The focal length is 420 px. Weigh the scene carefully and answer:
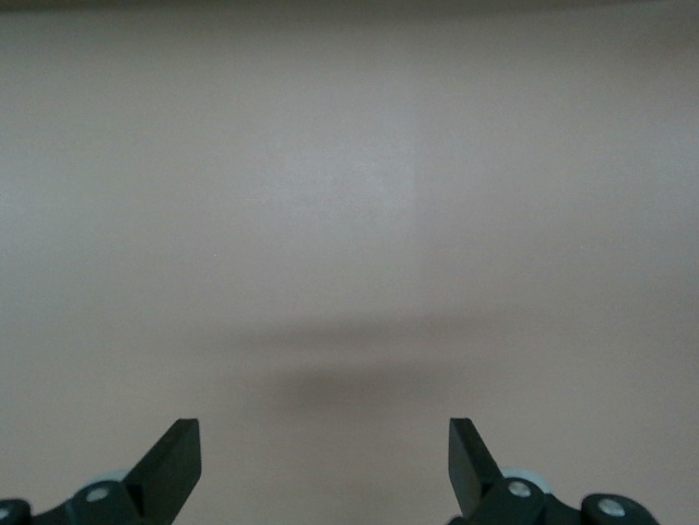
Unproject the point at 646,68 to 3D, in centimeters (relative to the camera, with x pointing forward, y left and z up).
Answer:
(54.5, -38.1, 25.8)

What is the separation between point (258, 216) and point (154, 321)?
0.663 ft

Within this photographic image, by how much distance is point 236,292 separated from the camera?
0.569m

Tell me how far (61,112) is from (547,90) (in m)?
0.634

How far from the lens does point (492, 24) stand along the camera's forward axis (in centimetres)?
54.2

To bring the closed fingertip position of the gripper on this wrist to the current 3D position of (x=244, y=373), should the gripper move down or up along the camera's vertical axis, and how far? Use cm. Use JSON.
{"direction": "down", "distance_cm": 8.3}

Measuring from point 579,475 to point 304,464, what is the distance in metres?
0.382

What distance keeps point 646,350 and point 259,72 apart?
2.082 ft

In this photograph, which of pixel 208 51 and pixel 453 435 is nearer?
pixel 453 435

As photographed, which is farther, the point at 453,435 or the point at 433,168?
the point at 433,168

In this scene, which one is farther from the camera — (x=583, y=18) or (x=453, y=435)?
(x=583, y=18)

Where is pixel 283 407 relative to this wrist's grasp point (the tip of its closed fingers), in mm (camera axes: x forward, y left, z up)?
(418, 85, -131)

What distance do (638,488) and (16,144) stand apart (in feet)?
3.158

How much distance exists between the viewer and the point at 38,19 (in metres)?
0.548

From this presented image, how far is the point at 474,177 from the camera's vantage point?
55.3 cm

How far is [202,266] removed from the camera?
0.566 m

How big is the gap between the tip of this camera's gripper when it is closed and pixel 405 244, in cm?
41.8

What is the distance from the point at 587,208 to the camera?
0.558 metres

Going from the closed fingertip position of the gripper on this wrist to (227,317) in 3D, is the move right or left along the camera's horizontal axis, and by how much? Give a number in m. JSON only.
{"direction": "left", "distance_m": 0.159}

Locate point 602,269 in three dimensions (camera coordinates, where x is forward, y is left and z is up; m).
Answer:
(0.564, -0.334, -0.003)

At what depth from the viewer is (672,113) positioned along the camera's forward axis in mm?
547

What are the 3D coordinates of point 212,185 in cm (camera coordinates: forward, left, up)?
(56.0, 18.6, 10.8)

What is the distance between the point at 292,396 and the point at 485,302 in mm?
292

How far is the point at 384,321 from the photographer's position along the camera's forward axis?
572mm

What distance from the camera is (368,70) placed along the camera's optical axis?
21.25 inches
